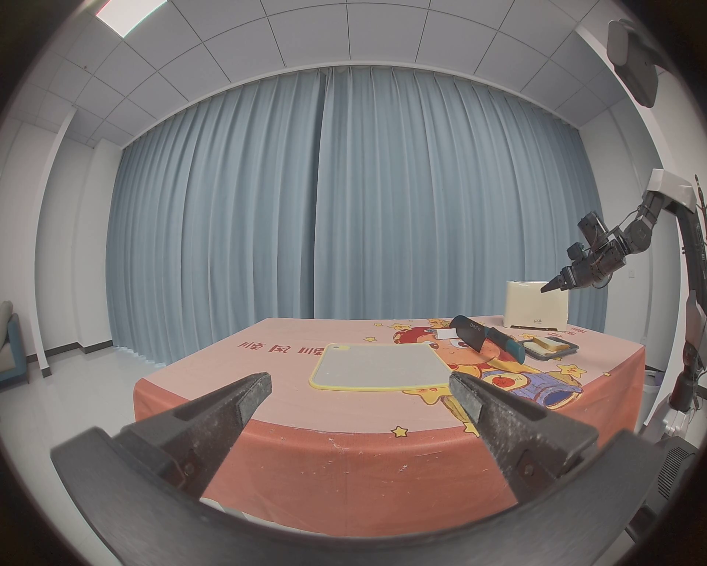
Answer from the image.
estimated depth of the spot at (277, 334):
1.8 ft
estimated depth of the spot at (403, 242):
4.0 ft
estimated depth of the spot at (327, 151):
4.0 ft
estimated depth of the spot at (365, 195):
4.1 ft
estimated depth of the spot at (339, 112):
4.0 ft
estimated depth of the spot at (179, 294):
4.2 ft
the spot at (365, 195) ↔ the spot at (403, 242) distance:
1.4 ft
the spot at (286, 301) depth from viewpoint:
4.1 ft
